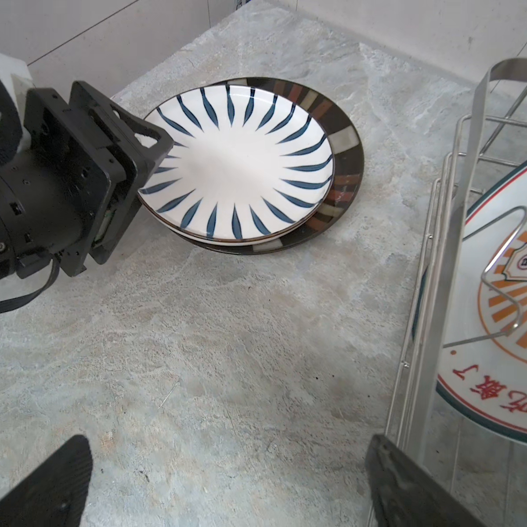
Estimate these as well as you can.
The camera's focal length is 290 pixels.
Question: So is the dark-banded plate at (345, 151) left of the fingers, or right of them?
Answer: Going by the photo, right.

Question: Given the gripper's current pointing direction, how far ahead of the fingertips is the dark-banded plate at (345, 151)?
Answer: About 0.26 m.

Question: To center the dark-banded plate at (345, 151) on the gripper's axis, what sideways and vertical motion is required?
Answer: Move 0.13 m right and 0.07 m up.

